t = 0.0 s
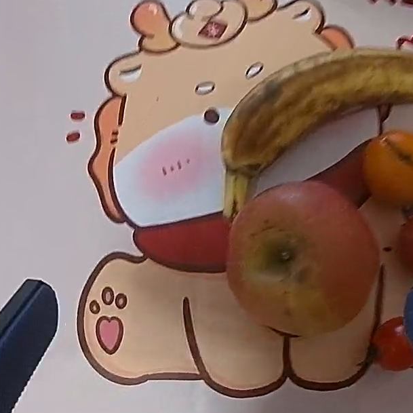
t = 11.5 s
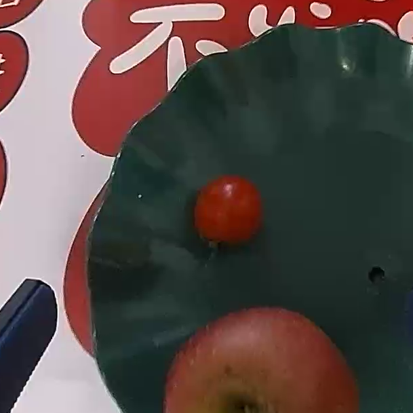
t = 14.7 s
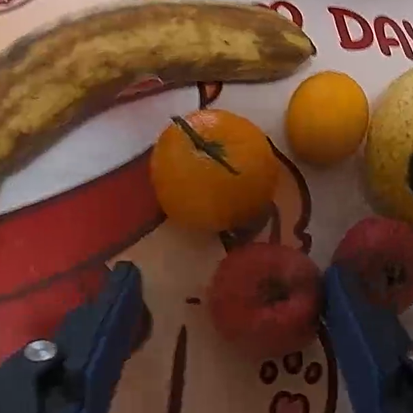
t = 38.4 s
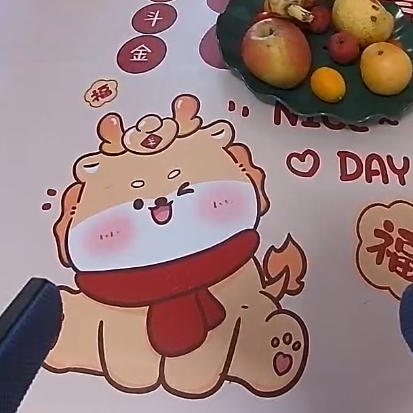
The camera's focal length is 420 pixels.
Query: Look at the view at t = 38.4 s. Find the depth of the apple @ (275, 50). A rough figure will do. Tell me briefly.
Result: The camera is separated from the apple @ (275, 50) by 14 in.
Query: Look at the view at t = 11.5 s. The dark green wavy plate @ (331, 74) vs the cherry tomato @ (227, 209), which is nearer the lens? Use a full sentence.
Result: Checking the dark green wavy plate @ (331, 74) against the cherry tomato @ (227, 209), the one with less depth is the cherry tomato.
